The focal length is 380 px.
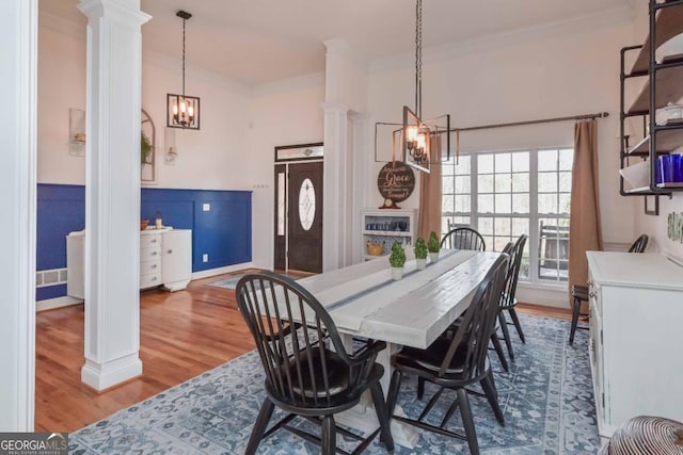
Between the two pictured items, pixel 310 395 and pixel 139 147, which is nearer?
pixel 310 395

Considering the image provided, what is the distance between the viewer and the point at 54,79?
430 cm

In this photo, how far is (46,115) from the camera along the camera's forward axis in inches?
167

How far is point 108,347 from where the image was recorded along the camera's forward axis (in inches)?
98.0

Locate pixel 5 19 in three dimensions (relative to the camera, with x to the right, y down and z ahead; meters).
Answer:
(-0.80, -0.50, 0.91)

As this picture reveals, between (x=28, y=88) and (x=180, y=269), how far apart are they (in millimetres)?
4582

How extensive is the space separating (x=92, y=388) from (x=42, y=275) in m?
2.46

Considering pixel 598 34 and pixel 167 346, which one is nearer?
pixel 167 346

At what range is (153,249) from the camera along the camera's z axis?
4.86m

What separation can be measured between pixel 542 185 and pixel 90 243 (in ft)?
15.1

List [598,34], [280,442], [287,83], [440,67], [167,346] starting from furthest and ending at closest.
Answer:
[287,83]
[440,67]
[598,34]
[167,346]
[280,442]

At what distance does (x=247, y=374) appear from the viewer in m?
2.69

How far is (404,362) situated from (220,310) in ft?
9.73

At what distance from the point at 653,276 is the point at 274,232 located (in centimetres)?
558

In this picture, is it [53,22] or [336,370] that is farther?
[53,22]

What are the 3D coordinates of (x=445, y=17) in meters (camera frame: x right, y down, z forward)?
(1.15, -2.32, 4.24)

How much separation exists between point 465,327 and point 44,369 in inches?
115

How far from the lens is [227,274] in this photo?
645 centimetres

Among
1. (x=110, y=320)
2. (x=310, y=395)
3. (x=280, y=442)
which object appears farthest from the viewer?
(x=110, y=320)

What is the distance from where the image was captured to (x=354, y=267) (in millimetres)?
2797

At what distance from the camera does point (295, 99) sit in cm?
646

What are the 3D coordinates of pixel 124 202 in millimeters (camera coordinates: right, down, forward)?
(-1431, -162, 2529)

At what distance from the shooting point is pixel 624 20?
406 centimetres
